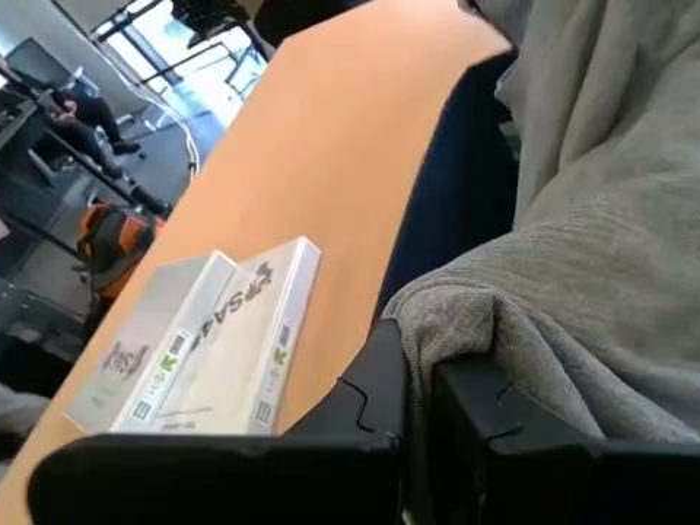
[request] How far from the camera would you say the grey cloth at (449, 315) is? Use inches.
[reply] 3.5
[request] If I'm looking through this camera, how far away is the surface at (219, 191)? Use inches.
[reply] 39.5
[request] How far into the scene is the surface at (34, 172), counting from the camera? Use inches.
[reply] 114.0
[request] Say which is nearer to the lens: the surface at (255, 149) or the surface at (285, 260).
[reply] surface at (285, 260)
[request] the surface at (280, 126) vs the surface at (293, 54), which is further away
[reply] surface at (293, 54)
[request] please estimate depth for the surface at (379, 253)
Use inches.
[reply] 24.4
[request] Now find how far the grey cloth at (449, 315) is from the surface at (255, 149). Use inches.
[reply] 39.5
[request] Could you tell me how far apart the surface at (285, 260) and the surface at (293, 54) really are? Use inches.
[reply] 32.5
